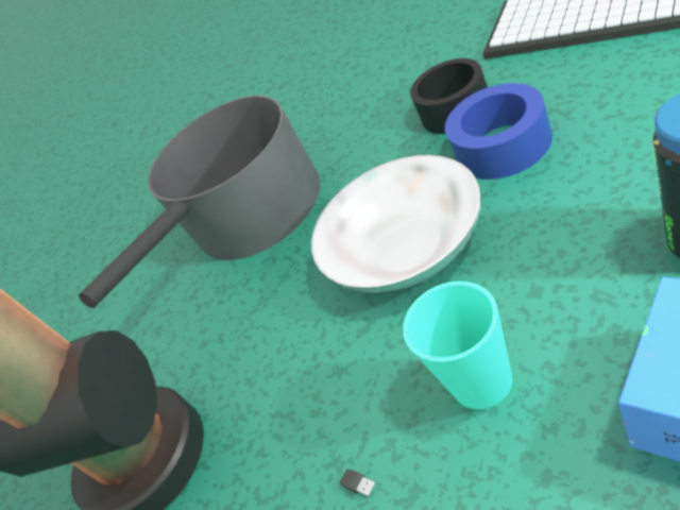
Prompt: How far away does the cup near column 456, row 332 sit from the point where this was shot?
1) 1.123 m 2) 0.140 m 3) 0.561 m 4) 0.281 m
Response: 3)

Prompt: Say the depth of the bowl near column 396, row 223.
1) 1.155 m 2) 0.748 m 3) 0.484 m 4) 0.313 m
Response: 2)

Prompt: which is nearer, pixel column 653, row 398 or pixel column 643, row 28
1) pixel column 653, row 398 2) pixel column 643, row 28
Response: 1)

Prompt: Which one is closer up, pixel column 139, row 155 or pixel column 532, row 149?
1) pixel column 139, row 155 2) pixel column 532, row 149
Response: 2)

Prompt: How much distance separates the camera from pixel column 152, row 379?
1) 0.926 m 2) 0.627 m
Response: 2)

